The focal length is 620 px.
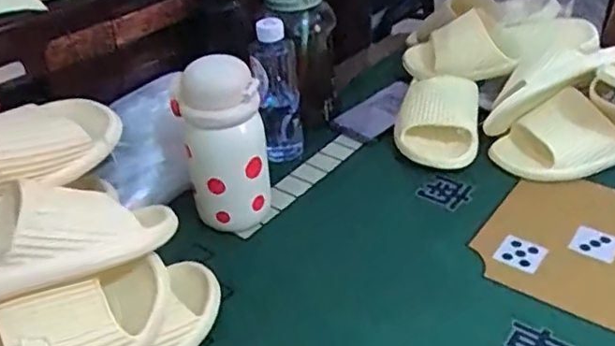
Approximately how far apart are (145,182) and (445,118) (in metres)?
0.390

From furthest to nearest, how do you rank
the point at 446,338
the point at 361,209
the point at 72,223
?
the point at 361,209, the point at 446,338, the point at 72,223

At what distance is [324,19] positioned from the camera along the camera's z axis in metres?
0.850

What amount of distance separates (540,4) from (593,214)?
433mm

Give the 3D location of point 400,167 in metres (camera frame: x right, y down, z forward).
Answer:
(0.120, -0.007, 0.804)

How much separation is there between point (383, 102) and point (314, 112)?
14.0cm

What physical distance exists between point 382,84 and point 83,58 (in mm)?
460

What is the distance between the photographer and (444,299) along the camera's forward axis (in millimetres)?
612

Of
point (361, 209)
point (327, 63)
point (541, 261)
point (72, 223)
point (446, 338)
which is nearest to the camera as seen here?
point (72, 223)

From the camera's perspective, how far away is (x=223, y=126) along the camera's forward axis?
0.625 m

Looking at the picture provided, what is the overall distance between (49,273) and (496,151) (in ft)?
1.868

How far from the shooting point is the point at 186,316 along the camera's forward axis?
54.9cm

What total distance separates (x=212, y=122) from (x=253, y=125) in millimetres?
47

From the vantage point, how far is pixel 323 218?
730 millimetres

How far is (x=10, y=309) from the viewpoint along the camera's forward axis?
1.476ft

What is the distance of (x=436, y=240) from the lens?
26.85 inches

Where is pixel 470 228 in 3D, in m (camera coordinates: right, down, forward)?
(0.182, 0.062, 0.693)

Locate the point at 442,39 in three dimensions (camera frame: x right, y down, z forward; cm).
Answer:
(20.2, -20.0, 92.4)

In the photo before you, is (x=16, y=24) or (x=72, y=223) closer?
(x=72, y=223)

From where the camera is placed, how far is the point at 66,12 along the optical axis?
2.173 ft

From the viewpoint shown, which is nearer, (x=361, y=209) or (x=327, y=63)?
(x=361, y=209)

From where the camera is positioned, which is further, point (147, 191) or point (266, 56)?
point (266, 56)

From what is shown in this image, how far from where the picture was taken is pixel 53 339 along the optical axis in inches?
17.83
